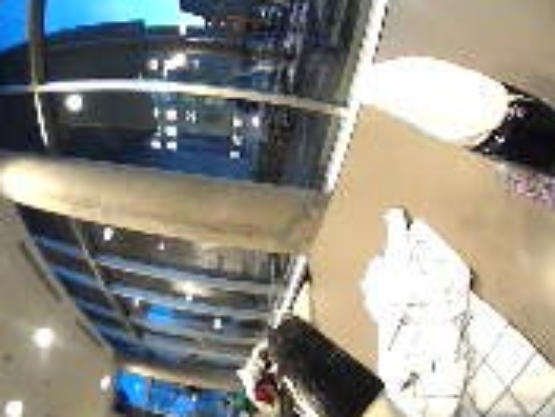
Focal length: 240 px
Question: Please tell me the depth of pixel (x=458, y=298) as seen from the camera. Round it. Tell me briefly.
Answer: It's 0.3 m away.

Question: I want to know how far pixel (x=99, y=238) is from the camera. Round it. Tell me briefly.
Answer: The depth is 3.1 m.

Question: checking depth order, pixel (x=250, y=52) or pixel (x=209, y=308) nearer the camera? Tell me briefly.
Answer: That's pixel (x=250, y=52).

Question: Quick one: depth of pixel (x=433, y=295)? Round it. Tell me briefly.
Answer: Maybe 0.3 m.

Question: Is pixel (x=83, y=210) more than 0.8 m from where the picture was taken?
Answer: yep

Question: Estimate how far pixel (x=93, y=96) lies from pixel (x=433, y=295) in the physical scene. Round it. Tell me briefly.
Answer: Looks like 3.1 m.

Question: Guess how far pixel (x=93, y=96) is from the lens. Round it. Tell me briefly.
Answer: 2.0 m.

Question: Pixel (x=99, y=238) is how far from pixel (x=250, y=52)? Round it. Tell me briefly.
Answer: About 3.3 m.

